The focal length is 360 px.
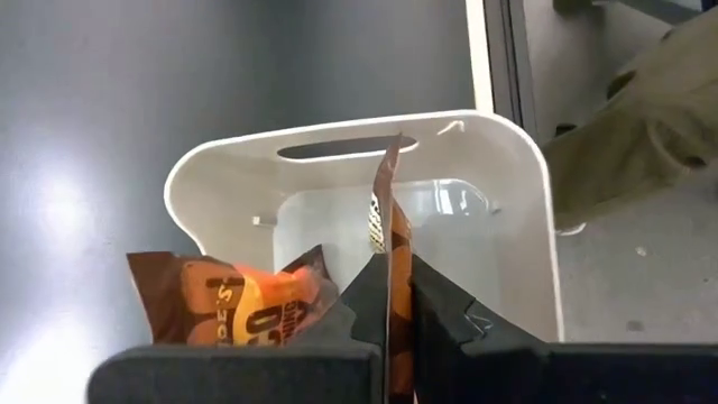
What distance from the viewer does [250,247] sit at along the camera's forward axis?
185mm

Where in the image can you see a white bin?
[493, 192]

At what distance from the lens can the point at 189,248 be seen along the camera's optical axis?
8.59 inches

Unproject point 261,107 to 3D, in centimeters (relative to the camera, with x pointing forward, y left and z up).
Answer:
(21.6, 6.0, 5.8)

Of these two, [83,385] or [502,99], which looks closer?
[502,99]

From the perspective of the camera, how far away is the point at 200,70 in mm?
228

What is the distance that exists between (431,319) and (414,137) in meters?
0.07

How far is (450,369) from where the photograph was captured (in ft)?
0.20

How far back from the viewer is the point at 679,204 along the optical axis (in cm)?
81.2

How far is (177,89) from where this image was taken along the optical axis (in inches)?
9.06

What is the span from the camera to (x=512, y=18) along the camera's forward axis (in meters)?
0.19

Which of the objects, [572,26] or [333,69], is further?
[572,26]

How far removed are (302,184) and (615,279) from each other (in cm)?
89.4

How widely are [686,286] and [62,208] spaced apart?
42.96 inches

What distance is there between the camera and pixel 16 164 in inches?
9.97

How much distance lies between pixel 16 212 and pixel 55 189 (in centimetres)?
3.6

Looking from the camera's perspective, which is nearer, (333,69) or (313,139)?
(313,139)

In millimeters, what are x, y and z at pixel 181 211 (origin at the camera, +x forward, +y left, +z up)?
(140, 70, -2)
